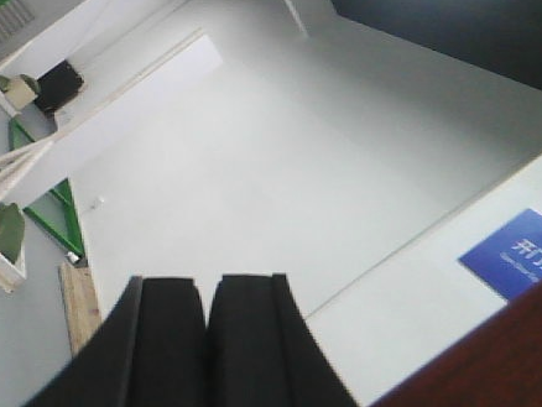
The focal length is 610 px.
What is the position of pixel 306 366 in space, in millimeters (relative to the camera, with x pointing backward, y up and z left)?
(-93, -24, -5)

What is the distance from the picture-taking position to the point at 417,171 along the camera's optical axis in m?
3.227

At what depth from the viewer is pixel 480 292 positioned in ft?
6.496

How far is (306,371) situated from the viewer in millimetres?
92

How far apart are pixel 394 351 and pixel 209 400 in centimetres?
201.8

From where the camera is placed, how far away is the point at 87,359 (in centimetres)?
9.2

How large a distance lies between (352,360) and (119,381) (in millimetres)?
2063

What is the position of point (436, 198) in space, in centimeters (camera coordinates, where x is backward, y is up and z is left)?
(-306.4, 2.9, -79.2)

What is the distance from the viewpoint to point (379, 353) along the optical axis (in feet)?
6.694

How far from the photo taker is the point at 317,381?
0.297ft

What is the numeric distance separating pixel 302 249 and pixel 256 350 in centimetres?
315.6

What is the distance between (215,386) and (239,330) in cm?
1.2

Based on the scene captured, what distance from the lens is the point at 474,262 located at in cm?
201.5

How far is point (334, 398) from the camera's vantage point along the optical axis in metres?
0.088

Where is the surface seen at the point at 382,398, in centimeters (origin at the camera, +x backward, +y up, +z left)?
(-40.1, -12.1, -6.9)

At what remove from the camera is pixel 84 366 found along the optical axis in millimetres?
89

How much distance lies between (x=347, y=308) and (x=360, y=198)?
116.8cm
